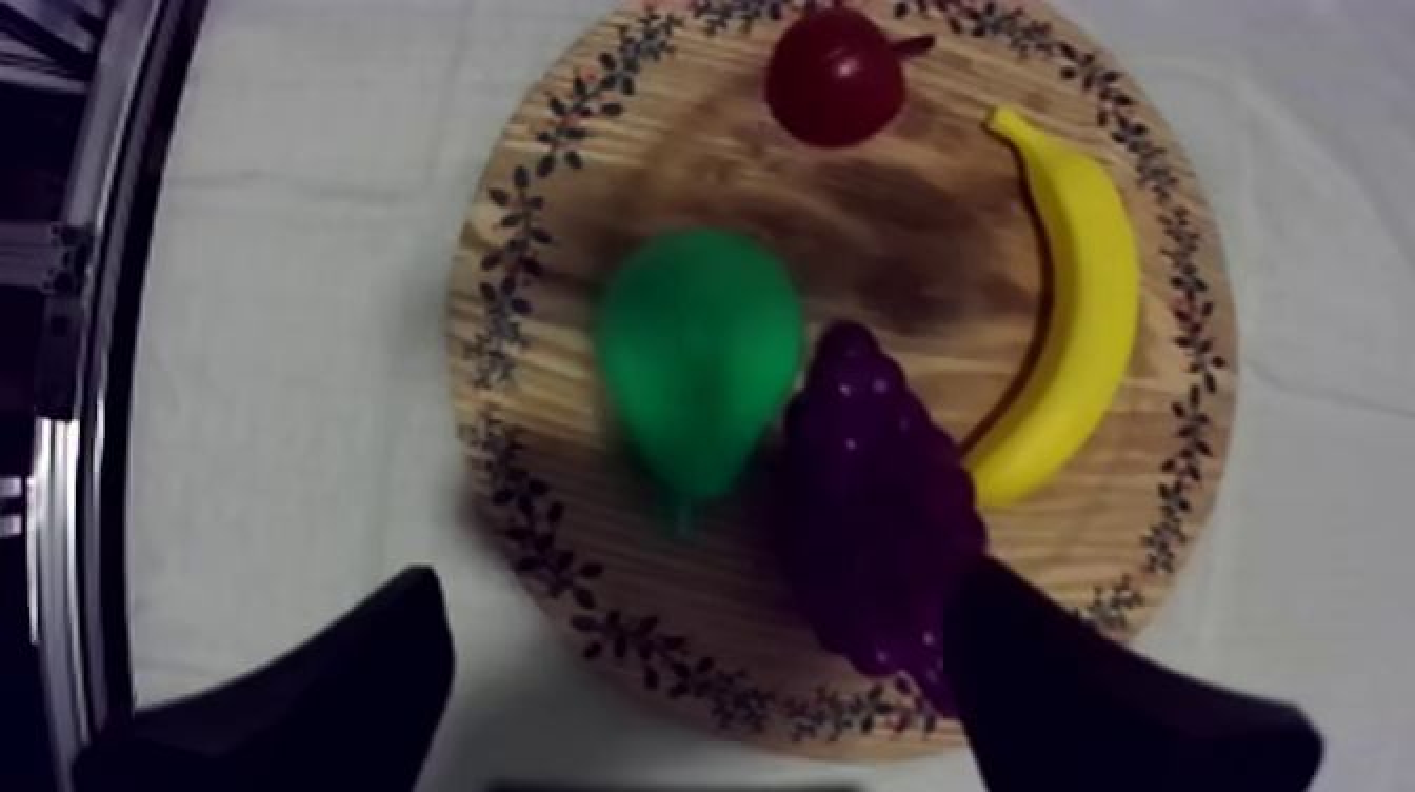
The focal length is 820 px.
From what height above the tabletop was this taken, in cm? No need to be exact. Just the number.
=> 28
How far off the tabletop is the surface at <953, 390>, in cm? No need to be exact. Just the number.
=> 0
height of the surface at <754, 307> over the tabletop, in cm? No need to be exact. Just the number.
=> 5
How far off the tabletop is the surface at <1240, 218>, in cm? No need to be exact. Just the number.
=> 0
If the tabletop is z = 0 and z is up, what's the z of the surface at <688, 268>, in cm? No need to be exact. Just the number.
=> 5
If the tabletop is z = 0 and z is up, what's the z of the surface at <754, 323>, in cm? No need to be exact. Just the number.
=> 5
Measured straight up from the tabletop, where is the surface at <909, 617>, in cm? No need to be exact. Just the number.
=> 5
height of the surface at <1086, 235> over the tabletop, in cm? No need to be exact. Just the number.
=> 3
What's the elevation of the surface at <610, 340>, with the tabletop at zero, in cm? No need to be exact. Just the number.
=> 4
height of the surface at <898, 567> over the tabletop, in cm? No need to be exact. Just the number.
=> 5
